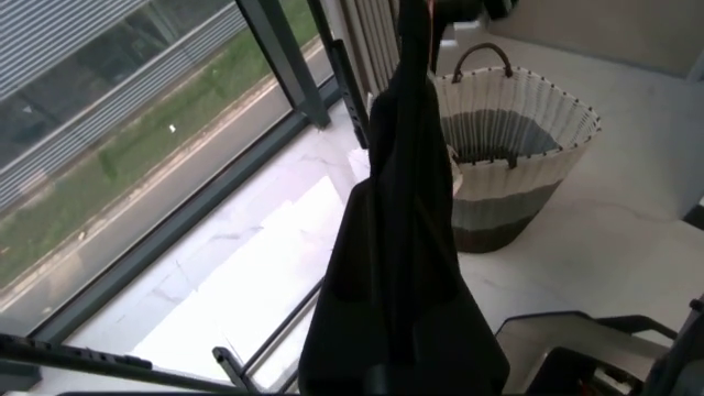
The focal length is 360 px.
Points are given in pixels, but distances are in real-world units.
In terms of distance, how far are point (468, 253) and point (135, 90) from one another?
116.5cm

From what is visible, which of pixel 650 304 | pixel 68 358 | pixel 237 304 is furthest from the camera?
pixel 237 304

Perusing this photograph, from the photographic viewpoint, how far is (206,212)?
55.82 inches

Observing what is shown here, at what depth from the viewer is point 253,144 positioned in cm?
150.6

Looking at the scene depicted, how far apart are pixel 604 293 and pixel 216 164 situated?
4.598 feet

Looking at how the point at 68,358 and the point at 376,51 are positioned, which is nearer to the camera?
the point at 68,358

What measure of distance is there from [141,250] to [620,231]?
5.414ft

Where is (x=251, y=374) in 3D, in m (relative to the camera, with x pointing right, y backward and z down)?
(-0.289, -1.073, 0.526)

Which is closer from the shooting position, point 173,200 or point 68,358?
point 68,358

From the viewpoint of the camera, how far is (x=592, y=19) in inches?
53.89

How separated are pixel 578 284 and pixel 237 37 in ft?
4.44

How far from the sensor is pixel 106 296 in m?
1.30

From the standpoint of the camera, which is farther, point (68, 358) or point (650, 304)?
point (650, 304)

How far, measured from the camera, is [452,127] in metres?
1.08

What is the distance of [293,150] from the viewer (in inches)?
58.92

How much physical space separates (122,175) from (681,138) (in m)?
1.93

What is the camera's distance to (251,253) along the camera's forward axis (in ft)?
4.22

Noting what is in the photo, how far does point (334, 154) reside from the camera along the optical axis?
144.3cm

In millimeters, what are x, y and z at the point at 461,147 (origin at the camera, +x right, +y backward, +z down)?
(374, -1165, -173)

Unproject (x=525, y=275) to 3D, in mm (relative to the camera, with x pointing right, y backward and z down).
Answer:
(537, -1066, 226)

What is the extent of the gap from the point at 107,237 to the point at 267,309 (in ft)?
2.19

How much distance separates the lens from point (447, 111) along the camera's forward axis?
3.369 feet

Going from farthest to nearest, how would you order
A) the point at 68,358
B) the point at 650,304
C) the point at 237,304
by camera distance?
1. the point at 237,304
2. the point at 650,304
3. the point at 68,358
